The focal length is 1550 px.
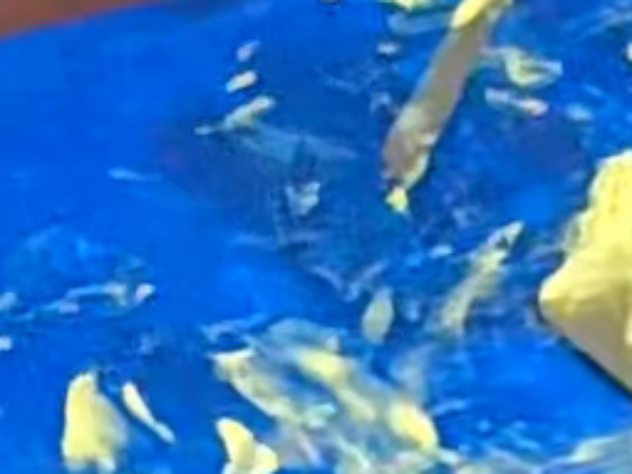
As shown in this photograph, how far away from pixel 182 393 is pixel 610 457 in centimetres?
17.3

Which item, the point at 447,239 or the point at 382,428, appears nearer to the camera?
the point at 382,428

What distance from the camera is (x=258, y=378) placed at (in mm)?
650

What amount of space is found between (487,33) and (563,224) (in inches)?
5.00

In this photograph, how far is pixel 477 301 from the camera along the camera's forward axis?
2.223ft

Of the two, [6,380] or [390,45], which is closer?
[6,380]

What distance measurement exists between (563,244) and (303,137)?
133 millimetres

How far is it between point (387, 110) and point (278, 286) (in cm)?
12.0

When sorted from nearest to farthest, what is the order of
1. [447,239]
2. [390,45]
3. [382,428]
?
[382,428], [447,239], [390,45]

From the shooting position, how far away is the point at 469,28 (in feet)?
2.59

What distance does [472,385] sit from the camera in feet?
2.13

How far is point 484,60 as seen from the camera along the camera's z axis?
77.6 cm

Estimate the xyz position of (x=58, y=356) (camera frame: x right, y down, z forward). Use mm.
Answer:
(-110, 51, 655)

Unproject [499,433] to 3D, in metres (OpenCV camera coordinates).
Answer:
(0.072, 0.078, 0.631)

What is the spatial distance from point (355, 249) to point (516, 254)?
7.1 cm

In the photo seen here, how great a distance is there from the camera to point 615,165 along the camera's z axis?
720 millimetres

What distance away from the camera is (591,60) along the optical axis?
77.7 cm

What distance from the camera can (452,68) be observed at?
773mm

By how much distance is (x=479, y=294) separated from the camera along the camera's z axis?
680 millimetres

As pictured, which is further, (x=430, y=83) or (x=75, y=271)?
(x=430, y=83)

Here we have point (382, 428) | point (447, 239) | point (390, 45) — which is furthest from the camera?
point (390, 45)

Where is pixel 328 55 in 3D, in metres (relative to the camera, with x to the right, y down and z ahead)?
(0.006, -0.091, 0.782)

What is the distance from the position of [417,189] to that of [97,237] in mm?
149
